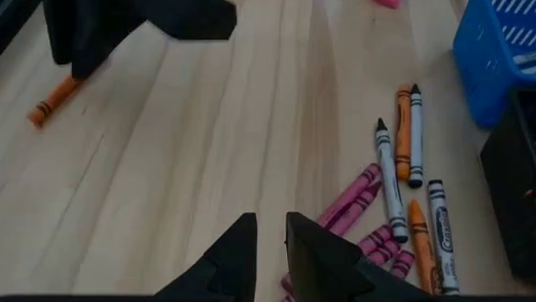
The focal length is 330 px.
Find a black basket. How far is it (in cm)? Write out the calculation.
Location: (527, 155)
Endpoints: (527, 90), (527, 278)
Apparent size = 278 - 90 = 188 px
Real size ≈ 10.8 cm
Depth = focal length · real size / apparent size = 330 · 10.8 / 188 = 19.0 cm
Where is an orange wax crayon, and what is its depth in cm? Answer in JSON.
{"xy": [403, 96], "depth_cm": 25.0}
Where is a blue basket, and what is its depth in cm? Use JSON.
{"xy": [517, 19], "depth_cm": 26.5}
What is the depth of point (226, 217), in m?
0.20
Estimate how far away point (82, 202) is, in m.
0.20
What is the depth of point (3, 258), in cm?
18.6
